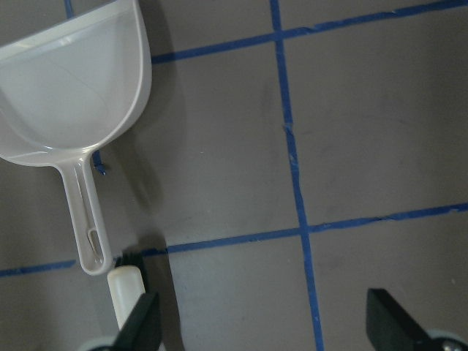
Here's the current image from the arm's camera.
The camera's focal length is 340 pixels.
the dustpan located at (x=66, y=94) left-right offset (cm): left 23.2
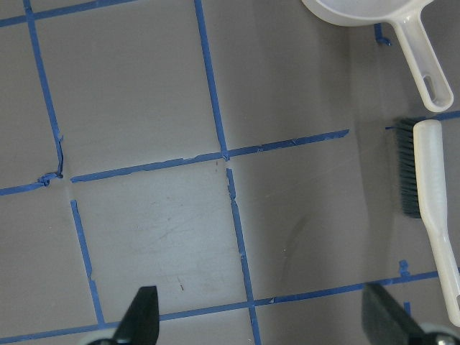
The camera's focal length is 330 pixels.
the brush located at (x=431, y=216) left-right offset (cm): right 26.4
